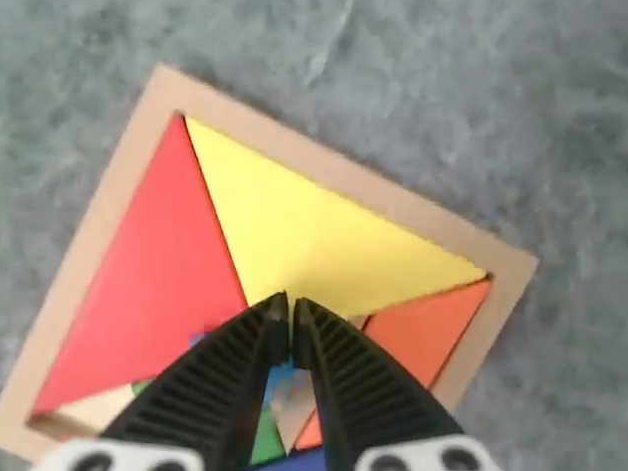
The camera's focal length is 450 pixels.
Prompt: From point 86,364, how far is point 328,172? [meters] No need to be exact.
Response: 0.09m

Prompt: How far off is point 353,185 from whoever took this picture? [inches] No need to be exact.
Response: 5in

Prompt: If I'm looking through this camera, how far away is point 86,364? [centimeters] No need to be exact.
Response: 13cm

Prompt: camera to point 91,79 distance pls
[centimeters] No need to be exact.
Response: 13cm

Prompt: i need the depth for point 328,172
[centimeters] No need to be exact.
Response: 13cm

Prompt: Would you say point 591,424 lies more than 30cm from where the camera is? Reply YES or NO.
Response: NO

